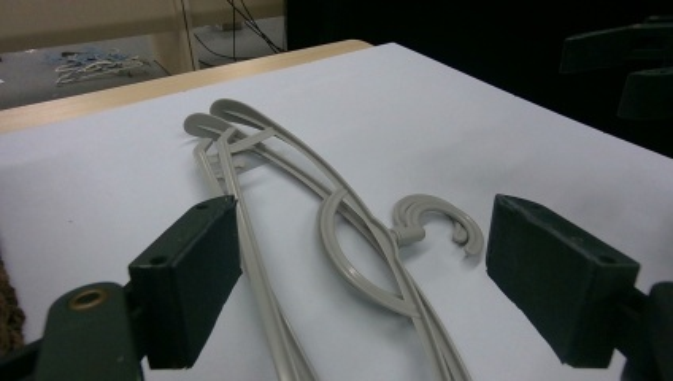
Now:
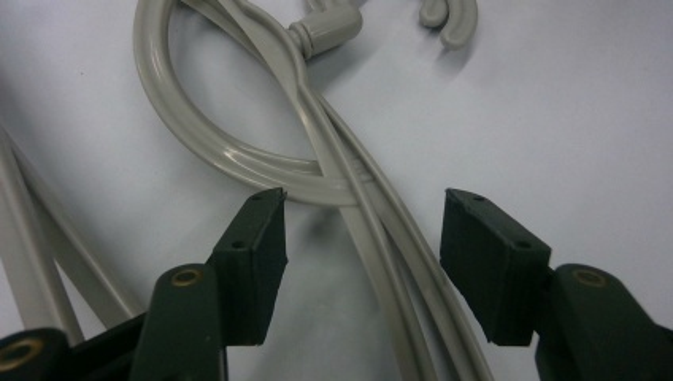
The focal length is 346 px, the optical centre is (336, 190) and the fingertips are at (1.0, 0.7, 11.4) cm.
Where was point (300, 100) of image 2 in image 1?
[395, 264]
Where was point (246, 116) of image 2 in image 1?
[360, 268]
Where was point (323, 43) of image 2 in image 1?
[405, 241]
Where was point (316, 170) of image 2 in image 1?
[400, 297]
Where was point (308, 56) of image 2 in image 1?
[399, 245]
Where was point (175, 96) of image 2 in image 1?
[334, 242]
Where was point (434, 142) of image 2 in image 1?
[459, 301]
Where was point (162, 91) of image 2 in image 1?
[330, 239]
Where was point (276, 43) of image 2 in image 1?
[384, 236]
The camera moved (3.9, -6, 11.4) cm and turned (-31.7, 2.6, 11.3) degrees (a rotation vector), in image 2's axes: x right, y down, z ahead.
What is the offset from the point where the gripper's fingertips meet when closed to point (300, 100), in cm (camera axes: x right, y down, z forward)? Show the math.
Same point in image 1: (395, 264)
Lens distortion: small
Without the rotation = (395, 264) rotated by (31.7, -2.6, -11.3) degrees = (375, 56)
Shift in x = 375 − 300 = 75 px
Pixels from centre = 375 − 336 = 39 px
Depth = (focal length × move right − pixels from centre × move ahead) ÷ shift = (346 × 3.9 − 39 × 11.4) ÷ 75 = (1349.4 − 444.6) ÷ 75 = 904.8 ÷ 75 = 12.1 cm
Right of the camera = (x − centre x) × depth ÷ focal length = (300 − 336) × 12.1 ÷ 346 = -1.3 cm
Down from the camera = (y − centre y) × depth ÷ focal length = (100 − 190) × 12.1 ÷ 346 = -3.1 cm
Offset = (right, down, depth) − fingertips = (-1.3, -3.1, 12.1) − (1.0, 0.7, 11.4) = (-2.3, -3.8, 0.7) cm
Would closing now pinch that exact spot? no
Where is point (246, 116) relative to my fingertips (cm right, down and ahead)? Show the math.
Same point in image 1: (360, 268)
Lens distortion: small
Without the rotation = (360, 268) rotated by (31.7, -2.6, -11.3) degrees = (340, 67)
Shift in x = 340 − 246 = 94 px
Pixels from centre = 340 − 336 = 4 px
Depth = (focal length × move right − pixels from centre × move ahead) ÷ shift = (346 × 3.9 − 4 × 11.4) ÷ 94 = (1349.4 − 45.6) ÷ 94 = 1303.8 ÷ 94 = 13.9 cm
Right of the camera = (x − centre x) × depth ÷ focal length = (246 − 336) × 13.9 ÷ 346 = -3.6 cm
Down from the camera = (y − centre y) × depth ÷ focal length = (116 − 190) × 13.9 ÷ 346 = -3.0 cm
Offset = (right, down, depth) − fingertips = (-3.6, -3.0, 13.9) − (1.0, 0.7, 11.4) = (-4.6, -3.7, 2.5) cm
Would closing now pinch that exact spot? no
